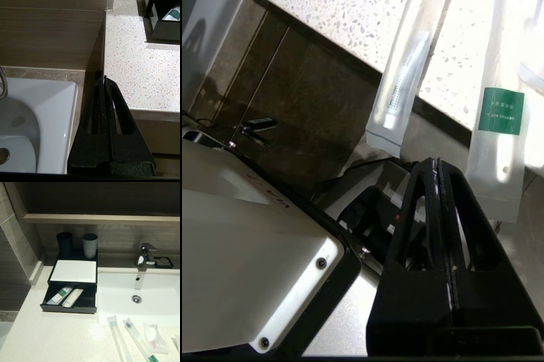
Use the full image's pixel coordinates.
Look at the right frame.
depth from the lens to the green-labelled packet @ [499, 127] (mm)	205
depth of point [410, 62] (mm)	233
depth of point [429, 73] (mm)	240
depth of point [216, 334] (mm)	283
